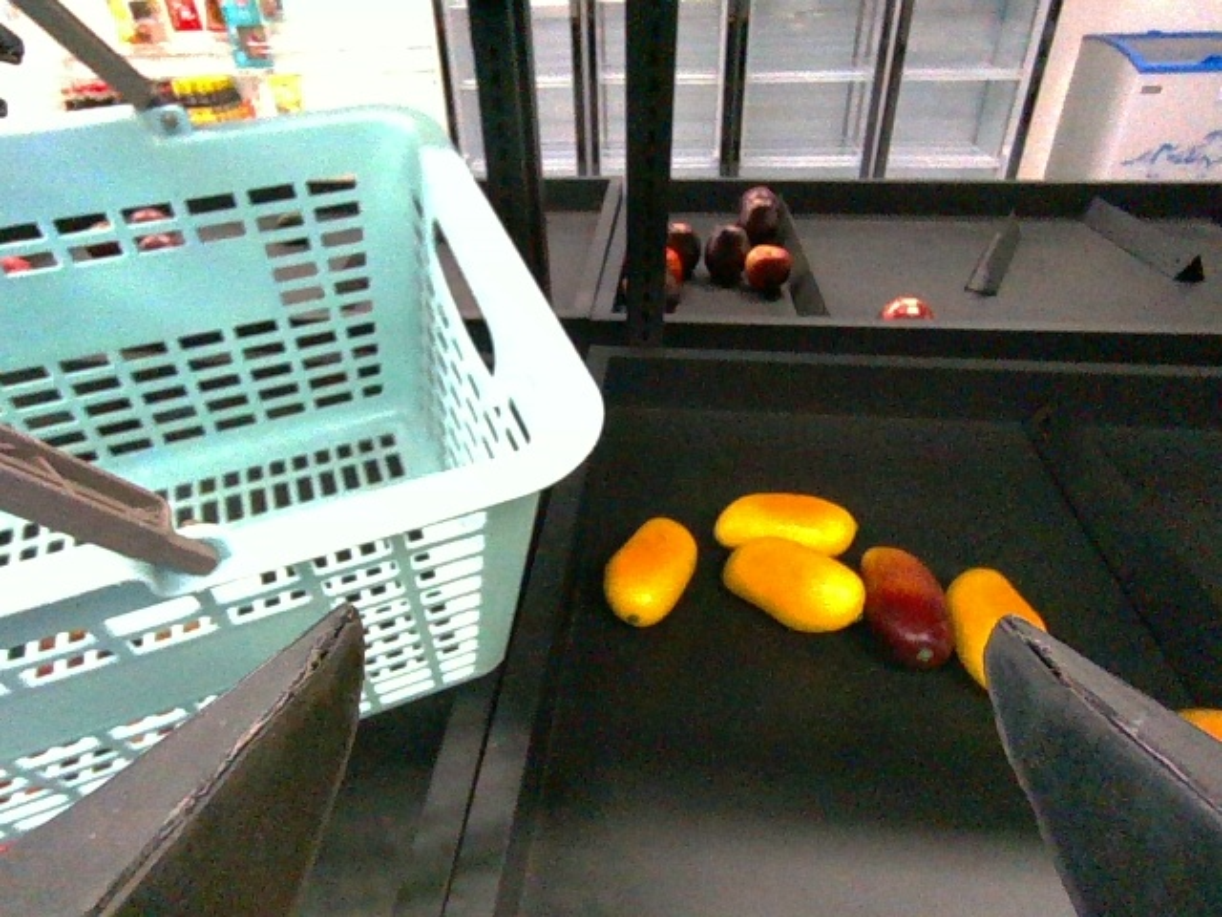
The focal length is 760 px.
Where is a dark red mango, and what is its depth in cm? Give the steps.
Pixel: (907, 606)
Edges: (866, 616), (944, 598)
Apparent size = √((944 − 866)² + (616 − 598)²) = 80 px
Physical size ≈ 6.2 cm
Depth = focal length × physical size / apparent size = 760 × 6.2 / 80 = 58.9 cm
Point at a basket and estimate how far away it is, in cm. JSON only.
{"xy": [289, 383], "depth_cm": 46.1}
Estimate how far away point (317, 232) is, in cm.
40.3
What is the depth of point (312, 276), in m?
0.42
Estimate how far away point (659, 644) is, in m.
0.61
